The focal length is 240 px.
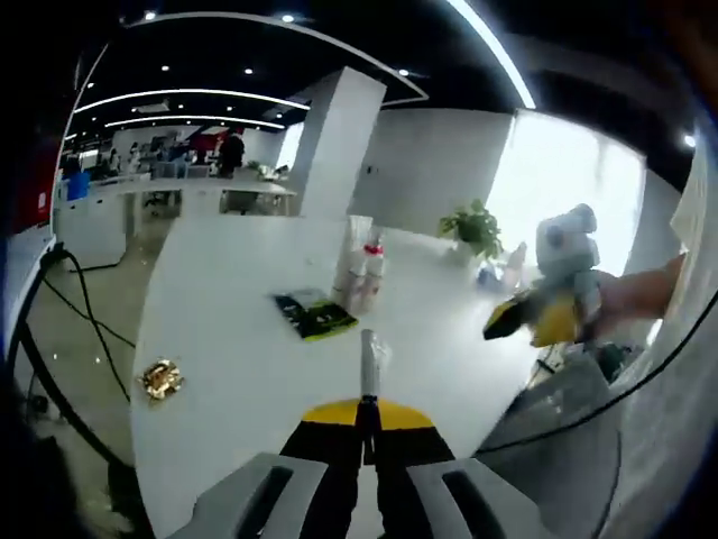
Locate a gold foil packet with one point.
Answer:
(160, 378)

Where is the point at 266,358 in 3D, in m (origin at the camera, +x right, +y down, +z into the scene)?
(-0.146, 0.092, 0.304)

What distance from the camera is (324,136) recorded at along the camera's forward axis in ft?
7.439

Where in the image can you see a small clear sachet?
(369, 357)

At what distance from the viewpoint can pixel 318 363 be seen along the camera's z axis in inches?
12.96

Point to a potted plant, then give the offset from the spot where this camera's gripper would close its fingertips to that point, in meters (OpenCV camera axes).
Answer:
(476, 229), offset (0.566, -0.388, 1.017)

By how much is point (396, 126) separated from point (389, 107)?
1.634ft

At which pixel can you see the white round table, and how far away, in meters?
(224, 371), 0.258 meters

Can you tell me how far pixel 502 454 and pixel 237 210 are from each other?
351.4cm

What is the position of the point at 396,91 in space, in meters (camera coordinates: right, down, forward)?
(0.384, -2.925, 2.504)

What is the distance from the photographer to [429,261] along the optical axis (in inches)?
41.50

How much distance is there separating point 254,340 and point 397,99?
3.905 meters

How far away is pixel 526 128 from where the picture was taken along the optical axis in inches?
68.52

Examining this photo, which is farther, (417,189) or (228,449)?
(417,189)

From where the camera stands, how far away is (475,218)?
114.1cm

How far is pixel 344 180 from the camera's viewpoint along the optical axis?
2.726m

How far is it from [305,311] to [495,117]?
10.086ft

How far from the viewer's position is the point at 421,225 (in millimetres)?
2916

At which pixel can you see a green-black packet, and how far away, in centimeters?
(315, 316), 42.7 centimeters

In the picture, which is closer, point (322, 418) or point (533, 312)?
point (322, 418)

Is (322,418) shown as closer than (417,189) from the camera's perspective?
Yes

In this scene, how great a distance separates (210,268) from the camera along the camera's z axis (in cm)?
46.4
